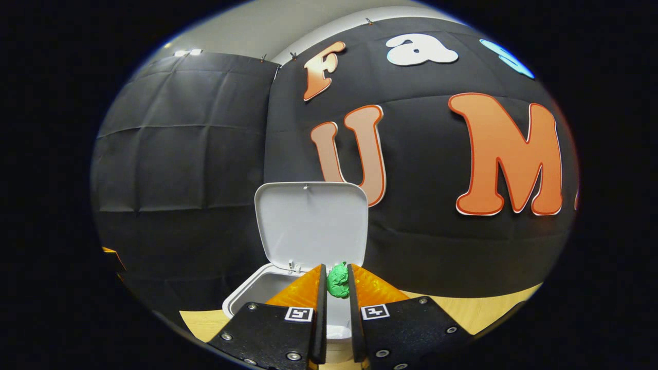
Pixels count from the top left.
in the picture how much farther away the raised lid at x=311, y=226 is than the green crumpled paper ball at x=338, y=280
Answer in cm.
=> Something like 15.8 centimetres.
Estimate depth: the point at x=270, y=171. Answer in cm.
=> 75.2 centimetres from the camera.
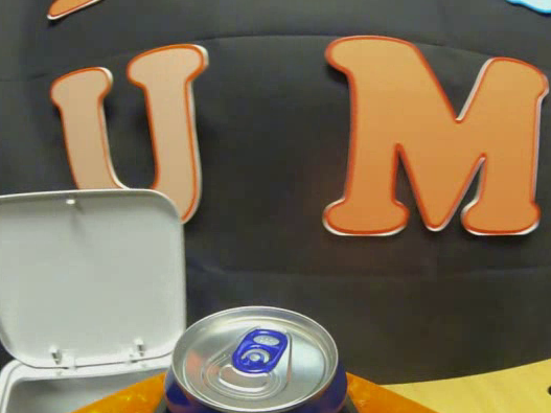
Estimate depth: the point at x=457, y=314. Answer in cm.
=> 51.4 centimetres from the camera.
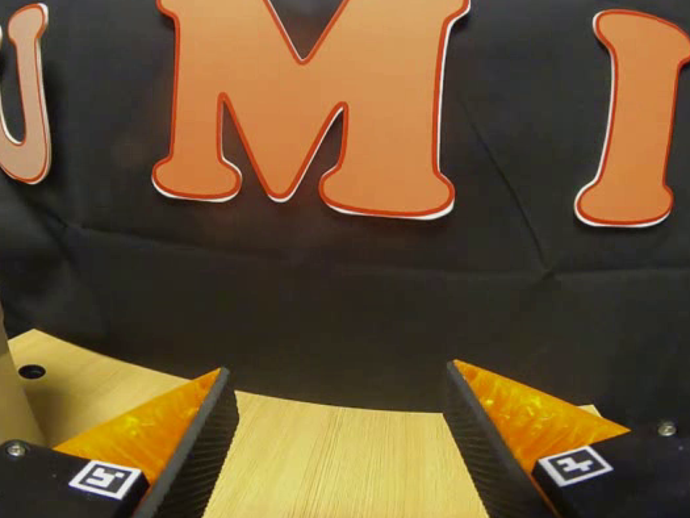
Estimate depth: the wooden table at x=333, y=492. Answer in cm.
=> 45.9 centimetres from the camera.
